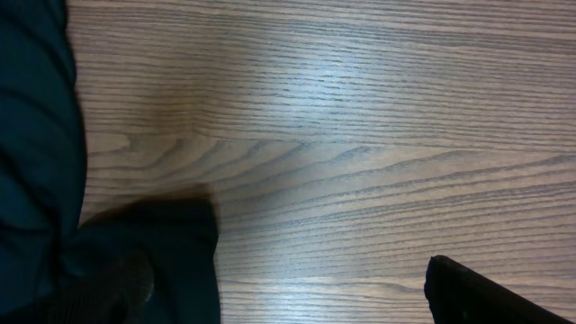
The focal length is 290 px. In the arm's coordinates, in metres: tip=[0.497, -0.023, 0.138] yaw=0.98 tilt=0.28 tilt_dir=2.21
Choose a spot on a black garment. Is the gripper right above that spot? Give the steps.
Black garment: at (52, 253)
Where the gripper would land: (270, 171)
Error right in the image ≈ -0.160 m
Error up in the image ≈ -0.056 m
Image right, in the arm's axes = (cos(yaw), sin(yaw)) = (cos(0.98), sin(0.98)) = (0.557, 0.830)
Image up, in the arm's axes = (-sin(yaw), cos(yaw)) = (-0.830, 0.557)
Move = error right × image right + error up × image up = -0.160 × (0.557, 0.830) + (-0.056) × (-0.830, 0.557) = (-0.043, -0.164) m
Goal = tip + move = (0.497, -0.023) + (-0.043, -0.164) = (0.454, -0.187) m
Length of the move = √((-0.043)² + (-0.164)²) = 0.170 m
Lined up (within 0.02 m)? 0.170 ≥ 0.02, so no
